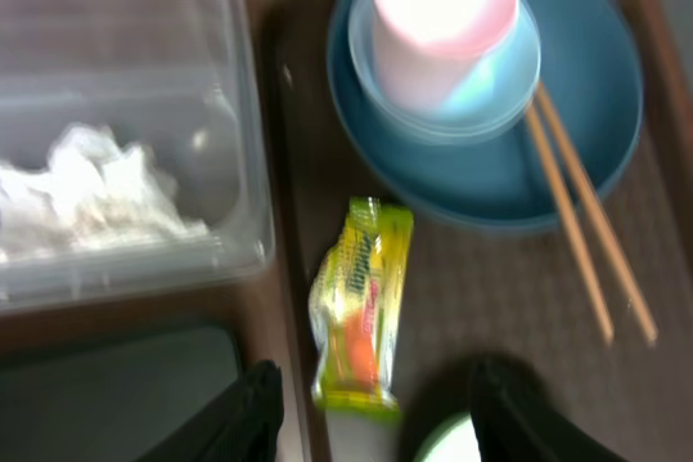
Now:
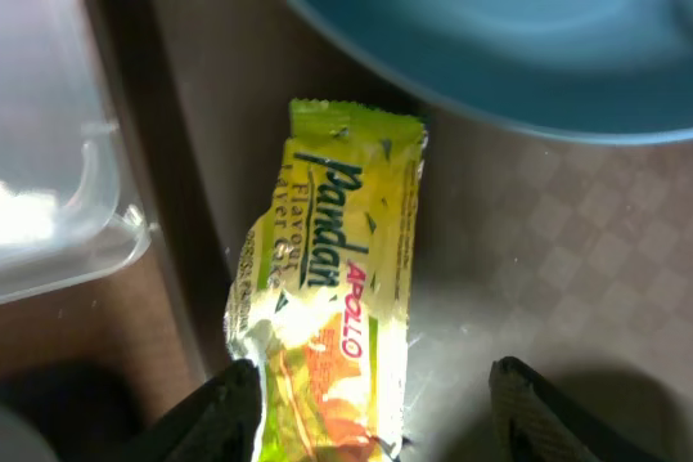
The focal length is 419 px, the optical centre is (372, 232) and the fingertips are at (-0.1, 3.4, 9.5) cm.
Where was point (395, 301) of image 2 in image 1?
[394, 300]
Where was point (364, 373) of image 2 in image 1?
[373, 343]
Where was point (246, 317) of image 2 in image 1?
[318, 301]
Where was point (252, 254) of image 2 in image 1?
[326, 269]
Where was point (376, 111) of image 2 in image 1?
[390, 208]
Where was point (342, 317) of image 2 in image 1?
[364, 310]
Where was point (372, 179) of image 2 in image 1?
[387, 240]
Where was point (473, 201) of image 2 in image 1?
[433, 258]
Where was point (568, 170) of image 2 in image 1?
[480, 247]
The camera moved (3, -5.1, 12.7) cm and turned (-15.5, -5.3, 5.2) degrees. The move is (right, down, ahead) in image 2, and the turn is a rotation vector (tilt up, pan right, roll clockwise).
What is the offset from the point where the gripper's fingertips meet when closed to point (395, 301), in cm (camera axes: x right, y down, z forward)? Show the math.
In image 1: (394, 300)
Lens distortion: small
Corrected for the turn = (394, 300) rotated by (15.5, 5.3, -5.2) degrees = (434, 182)
Parallax in y = 182 - 301 = -119 px
Pixels from centre = 182 - 232 = -50 px
Depth = (focal length × move down - pixels from centre × move ahead) / parallax = (419 × (-5.1) - (-50) × 12.7) / (-119) = (-2136.9 - (-635)) / (-119) = -1501.9 / (-119) = 12.6 cm
Right of the camera = (x - centre x) × depth / focal length = (395 - 372) × 12.6 / 419 = 0.7 cm
Down from the camera = (y - centre y) × depth / focal length = (301 - 232) × 12.6 / 419 = 2.1 cm
Offset = (right, down, depth) - fingertips = (0.7, 2.1, 12.6) - (-0.1, 3.4, 9.5) = (0.8, -1.3, 3.1) cm
Is that point where the fingertips would close? no
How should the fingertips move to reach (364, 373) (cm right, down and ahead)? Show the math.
In image 1: (373, 343)
Lens distortion: small
Corrected for the turn = (373, 343) rotated by (15.5, 5.3, -5.2) degrees = (416, 225)
Parallax in y = 225 - 373 = -148 px
Pixels from centre = 225 - 232 = -7 px
Depth = (focal length × move down - pixels from centre × move ahead) / parallax = (419 × (-5.1) - (-7) × 12.7) / (-148) = (-2136.9 - (-88.9)) / (-148) = -2048 / (-148) = 13.8 cm
Right of the camera = (x - centre x) × depth / focal length = (364 - 372) × 13.8 / 419 = -0.3 cm
Down from the camera = (y - centre y) × depth / focal length = (373 - 232) × 13.8 / 419 = 4.6 cm
Offset = (right, down, depth) - fingertips = (-0.3, 4.6, 13.8) - (-0.1, 3.4, 9.5) = (-0.2, 1.2, 4.3) cm
Is that point where the fingertips would close? no
